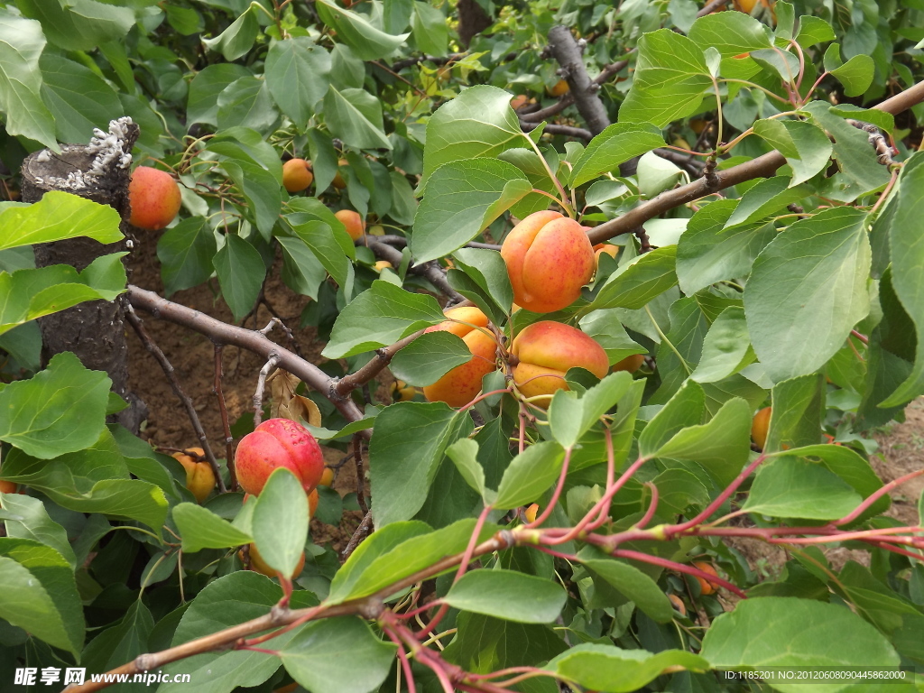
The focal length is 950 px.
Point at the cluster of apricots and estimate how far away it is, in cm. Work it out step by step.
Pixel: (538, 291)
Opposite edges: (464, 405), (582, 227)
Span in the image = sqrt((582 - 464)^2 + (405 - 227)^2) = 214 px
Real span ≈ 10.0 cm
Depth = focal length * real span / span in the image = 950 * 10.0 / 214 = 44.4 cm
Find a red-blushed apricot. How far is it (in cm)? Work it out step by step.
Pixel: (547, 261)
Opposite edges: (545, 312), (549, 209)
Span in the image = sqrt((549 - 545)^2 + (312 - 209)^2) = 103 px
Real span ≈ 4.8 cm
Depth = focal length * real span / span in the image = 950 * 4.8 / 103 = 44.3 cm
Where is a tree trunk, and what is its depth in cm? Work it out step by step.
Pixel: (100, 315)
Opposite edges: (80, 146), (116, 420)
Span in the image = sqrt((116 - 80)^2 + (420 - 146)^2) = 276 px
Real span ≈ 15.8 cm
Depth = focal length * real span / span in the image = 950 * 15.8 / 276 = 54.4 cm
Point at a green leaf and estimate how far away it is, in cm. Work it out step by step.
Pixel: (794, 636)
Opposite edges: (706, 632), (890, 645)
Span in the image = sqrt((890 - 706)^2 + (645 - 632)^2) = 184 px
Real span ≈ 6.2 cm
Depth = focal length * real span / span in the image = 950 * 6.2 / 184 = 32.0 cm
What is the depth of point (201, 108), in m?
0.79
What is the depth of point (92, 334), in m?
0.56
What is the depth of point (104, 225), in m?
0.43
